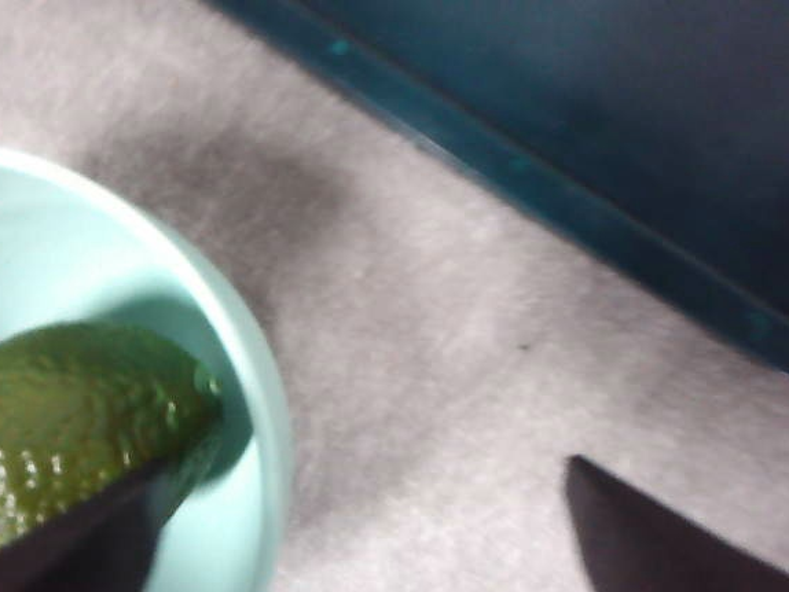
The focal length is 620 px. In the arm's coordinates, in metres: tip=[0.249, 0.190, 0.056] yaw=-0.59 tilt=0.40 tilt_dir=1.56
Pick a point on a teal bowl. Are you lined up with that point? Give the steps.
Teal bowl: pixel (260, 386)
Going straight down, the gripper lands at: (397, 441)
Error right in the picture ~ -0.014 m
Error up in the picture ~ 0.021 m
Picture right, in the arm's axes = (cos(yaw), sin(yaw)) = (cos(-0.59), sin(-0.59)) = (0.831, -0.556)
Picture up, in the arm's axes = (-sin(yaw), cos(yaw)) = (0.556, 0.831)
Move = error right * picture right + error up * picture up = -0.014 * (0.831, -0.556) + 0.021 * (0.556, 0.831) = (0.000, 0.025) m
Goal = tip + move = (0.249, 0.190) + (0.000, 0.025) = (0.249, 0.215) m
Distance to move = sqrt(0.000**2 + 0.025**2) = 0.025 m
Lined up (within 0.02 m)? 0.025 >= 0.02, so no
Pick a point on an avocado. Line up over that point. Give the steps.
Avocado: pixel (40, 427)
Going straight down, the gripper lands at: (397, 441)
Error right in the picture ~ -0.054 m
Error up in the picture ~ 0.012 m
Picture right, in the arm's axes = (cos(yaw), sin(yaw)) = (cos(-0.59), sin(-0.59)) = (0.831, -0.556)
Picture up, in the arm's axes = (-sin(yaw), cos(yaw)) = (0.556, 0.831)
Move = error right * picture right + error up * picture up = -0.054 * (0.831, -0.556) + 0.012 * (0.556, 0.831) = (-0.038, 0.040) m
Goal = tip + move = (0.249, 0.190) + (-0.038, 0.040) = (0.211, 0.230) m
Distance to move = sqrt((-0.038)**2 + 0.040**2) = 0.055 m
Already lined up (within 0.02 m)? 0.055 >= 0.02, so no
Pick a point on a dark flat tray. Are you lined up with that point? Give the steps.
Dark flat tray: pixel (575, 83)
Going straight down, the gripper lands at: (397, 441)
Error right in the picture ~ 0.039 m
Error up in the picture ~ 0.084 m
Picture right, in the arm's axes = (cos(yaw), sin(yaw)) = (cos(-0.59), sin(-0.59)) = (0.831, -0.556)
Picture up, in the arm's axes = (-sin(yaw), cos(yaw)) = (0.556, 0.831)
Move = error right * picture right + error up * picture up = 0.039 * (0.831, -0.556) + 0.084 * (0.556, 0.831) = (0.079, 0.048) m
Goal = tip + move = (0.249, 0.190) + (0.079, 0.048) = (0.328, 0.238) m
Distance to move = sqrt(0.079**2 + 0.048**2) = 0.092 m
Lined up (within 0.02 m)? 0.092 >= 0.02, so no
